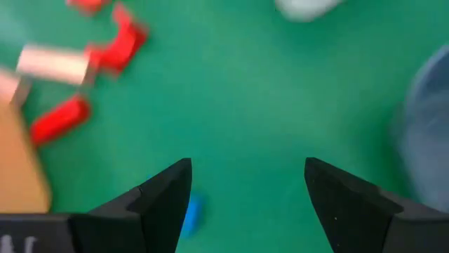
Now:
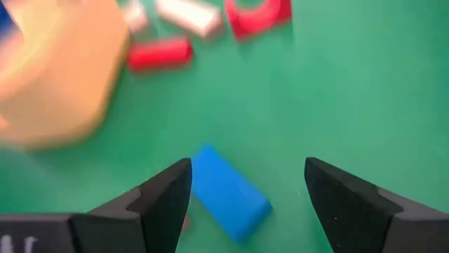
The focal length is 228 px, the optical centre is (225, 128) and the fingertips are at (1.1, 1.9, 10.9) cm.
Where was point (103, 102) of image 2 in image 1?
[43, 184]
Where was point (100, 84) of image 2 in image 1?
[29, 174]
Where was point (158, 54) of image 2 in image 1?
[57, 118]
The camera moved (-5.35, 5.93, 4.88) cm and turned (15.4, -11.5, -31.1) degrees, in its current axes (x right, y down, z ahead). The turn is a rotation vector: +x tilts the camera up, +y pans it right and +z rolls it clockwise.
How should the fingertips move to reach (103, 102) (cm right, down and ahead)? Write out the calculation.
Match in image 1: (43, 184)
Lens distortion: small
With the camera's turn undone = (43, 184) rotated by (-15.4, 11.5, 31.1) degrees = (84, 153)
Parallax in y = 153 - 102 = 51 px
Pixels from centre = 153 - 128 = 25 px
Depth = (focal length · move down - pixels from centre · move ahead) / parallax = (228 · 5.93 - 25 · 4.88) / 51 = (1352.04 - 122) / 51 = 1230.04 / 51 = 24.1 cm
Right of the camera ≈ -13.1 cm
Down from the camera ≈ -2.8 cm
From the fingertips = (right, down, depth) - fingertips = (-13.1, -2.8, 24.1) - (1.1, 1.9, 10.9) = (-14.2, -4.7, 13.2) cm
Between the fingers? no
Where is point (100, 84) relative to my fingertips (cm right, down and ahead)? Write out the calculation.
Match in image 1: (29, 174)
Lens distortion: small
With the camera's turn undone = (29, 174) rotated by (-15.4, 11.5, 31.1) degrees = (81, 139)
Parallax in y = 139 - 84 = 55 px
Pixels from centre = 139 - 128 = 11 px
Depth = (focal length · move down - pixels from centre · move ahead) / parallax = (228 · 5.93 - 11 · 4.88) / 55 = (1352.04 - 53.68) / 55 = 1298.36 / 55 = 23.6 cm
Right of the camera ≈ -13.1 cm
Down from the camera ≈ -4.5 cm
From the fingertips = (right, down, depth) - fingertips = (-13.1, -4.5, 23.6) - (1.1, 1.9, 10.9) = (-14.2, -6.4, 12.7) cm
Between the fingers? no
